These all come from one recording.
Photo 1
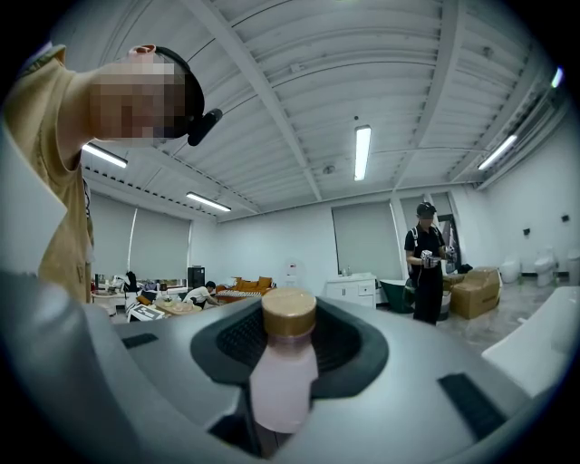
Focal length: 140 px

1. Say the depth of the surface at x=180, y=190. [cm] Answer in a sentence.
The surface at x=180, y=190 appears at a camera distance of 268 cm.
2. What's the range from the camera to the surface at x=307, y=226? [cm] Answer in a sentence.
The surface at x=307, y=226 sits 355 cm from the camera.
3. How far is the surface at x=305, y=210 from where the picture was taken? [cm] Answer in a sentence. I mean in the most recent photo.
The range from the camera to the surface at x=305, y=210 is 365 cm.
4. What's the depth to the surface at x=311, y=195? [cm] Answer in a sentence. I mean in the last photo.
Looking through the camera, the surface at x=311, y=195 is about 344 cm away.
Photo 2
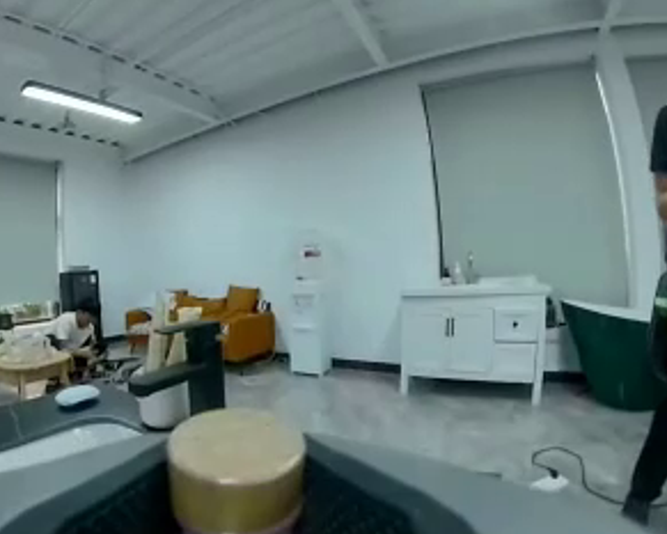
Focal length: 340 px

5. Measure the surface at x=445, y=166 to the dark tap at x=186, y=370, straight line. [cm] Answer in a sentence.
The real-world distance between the surface at x=445, y=166 and the dark tap at x=186, y=370 is approximately 294 cm.
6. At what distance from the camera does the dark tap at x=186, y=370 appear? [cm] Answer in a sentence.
As far as I can tell, the dark tap at x=186, y=370 is 43 cm from the camera.
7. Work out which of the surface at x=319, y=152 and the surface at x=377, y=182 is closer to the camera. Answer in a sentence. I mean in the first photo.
Between the surface at x=319, y=152 and the surface at x=377, y=182, the one that comes first in depth is the surface at x=319, y=152.
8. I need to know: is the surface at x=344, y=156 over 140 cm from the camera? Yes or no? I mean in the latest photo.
yes
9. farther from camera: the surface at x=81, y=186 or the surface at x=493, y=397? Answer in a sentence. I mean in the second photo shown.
For the surface at x=81, y=186 versus the surface at x=493, y=397, the deeper object is the surface at x=81, y=186.
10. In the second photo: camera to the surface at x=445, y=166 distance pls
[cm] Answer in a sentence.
The distance between the lens and the surface at x=445, y=166 is 294 cm.
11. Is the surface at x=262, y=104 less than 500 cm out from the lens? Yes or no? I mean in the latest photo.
yes
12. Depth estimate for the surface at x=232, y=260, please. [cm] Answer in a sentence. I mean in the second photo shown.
In camera coordinates, the surface at x=232, y=260 has a depth of 360 cm.
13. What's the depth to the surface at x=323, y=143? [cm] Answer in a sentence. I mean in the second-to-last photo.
The picture puts the surface at x=323, y=143 at a depth of 180 cm.
